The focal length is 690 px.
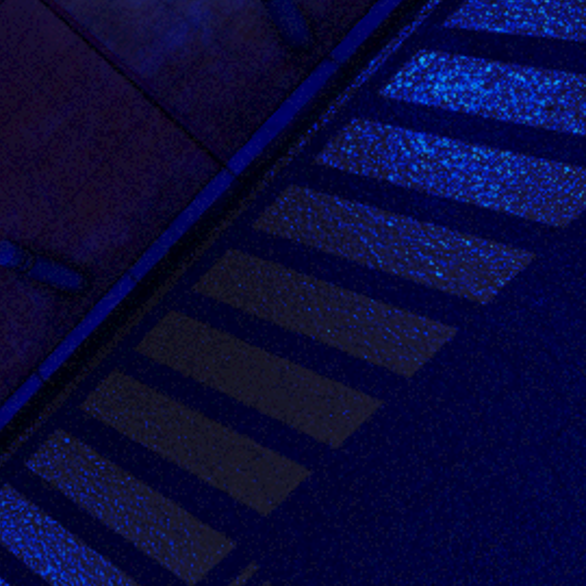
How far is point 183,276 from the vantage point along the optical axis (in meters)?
6.01

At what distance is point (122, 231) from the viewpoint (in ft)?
20.0

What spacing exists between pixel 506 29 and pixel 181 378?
3.75 m

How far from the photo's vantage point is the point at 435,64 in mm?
5761

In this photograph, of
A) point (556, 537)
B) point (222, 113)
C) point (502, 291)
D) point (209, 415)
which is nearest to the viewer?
point (556, 537)

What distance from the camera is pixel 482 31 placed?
570 centimetres

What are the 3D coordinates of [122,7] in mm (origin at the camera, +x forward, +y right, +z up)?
(6713, -1740, 2937)

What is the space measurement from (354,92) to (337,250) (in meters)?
1.38

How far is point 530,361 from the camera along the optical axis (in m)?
5.09

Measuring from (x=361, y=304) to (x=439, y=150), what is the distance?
4.35ft

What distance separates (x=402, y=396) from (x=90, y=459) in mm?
2660

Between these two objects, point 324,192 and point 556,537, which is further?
point 324,192

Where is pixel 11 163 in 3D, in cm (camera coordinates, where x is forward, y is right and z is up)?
(671, -291, 134)

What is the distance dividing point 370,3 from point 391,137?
1177 mm

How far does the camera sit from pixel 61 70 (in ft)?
22.3

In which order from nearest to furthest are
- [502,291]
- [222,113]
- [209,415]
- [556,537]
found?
[556,537], [502,291], [209,415], [222,113]

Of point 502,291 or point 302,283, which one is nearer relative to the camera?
point 502,291

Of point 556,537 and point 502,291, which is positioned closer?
point 556,537

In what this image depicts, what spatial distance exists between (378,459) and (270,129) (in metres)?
2.73

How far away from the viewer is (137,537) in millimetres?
5608

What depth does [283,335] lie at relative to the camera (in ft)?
18.5

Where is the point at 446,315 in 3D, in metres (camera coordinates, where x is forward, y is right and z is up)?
(5.30, 1.03, -0.13)

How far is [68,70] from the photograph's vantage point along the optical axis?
675cm
